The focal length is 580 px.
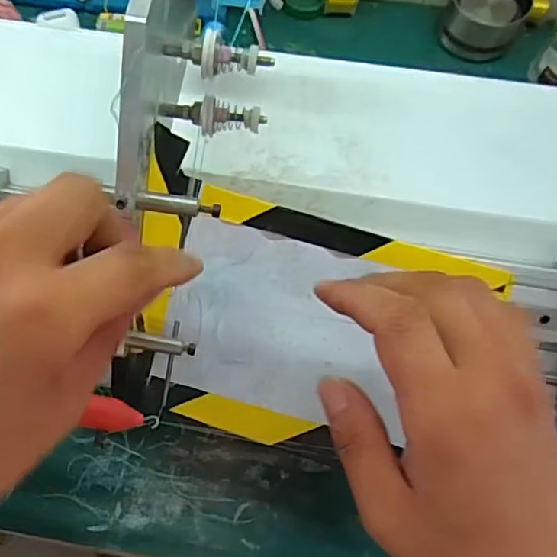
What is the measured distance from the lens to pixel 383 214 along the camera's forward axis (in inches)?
15.80

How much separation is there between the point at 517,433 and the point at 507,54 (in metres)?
0.519

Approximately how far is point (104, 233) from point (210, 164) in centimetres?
16.7

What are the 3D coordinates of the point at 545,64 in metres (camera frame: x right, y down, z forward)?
(0.245, -0.196, 0.629)

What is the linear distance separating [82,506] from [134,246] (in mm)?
265

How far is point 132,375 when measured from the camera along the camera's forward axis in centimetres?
34.8

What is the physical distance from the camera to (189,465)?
42.5 cm

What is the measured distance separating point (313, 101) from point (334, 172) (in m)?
0.056

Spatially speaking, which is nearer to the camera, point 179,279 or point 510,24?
point 179,279

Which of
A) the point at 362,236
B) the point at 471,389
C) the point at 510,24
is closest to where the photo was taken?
the point at 471,389

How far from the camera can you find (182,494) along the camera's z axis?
412 mm

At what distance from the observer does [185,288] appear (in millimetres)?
359

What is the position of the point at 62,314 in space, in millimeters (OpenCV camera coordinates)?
(-77, 13, 195)

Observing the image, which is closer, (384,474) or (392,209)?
(384,474)

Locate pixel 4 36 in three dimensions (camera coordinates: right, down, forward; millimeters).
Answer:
(-203, -175, 425)

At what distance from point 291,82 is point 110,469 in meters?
0.310

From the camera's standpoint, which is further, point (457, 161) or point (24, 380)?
point (457, 161)

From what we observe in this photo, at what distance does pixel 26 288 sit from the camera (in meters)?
0.189

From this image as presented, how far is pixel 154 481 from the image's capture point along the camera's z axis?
1.355 feet

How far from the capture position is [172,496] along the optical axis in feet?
1.341

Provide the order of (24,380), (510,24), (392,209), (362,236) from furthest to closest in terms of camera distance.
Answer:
(510,24)
(392,209)
(362,236)
(24,380)

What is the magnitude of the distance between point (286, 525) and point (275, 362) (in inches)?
5.39

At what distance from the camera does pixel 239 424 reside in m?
0.372
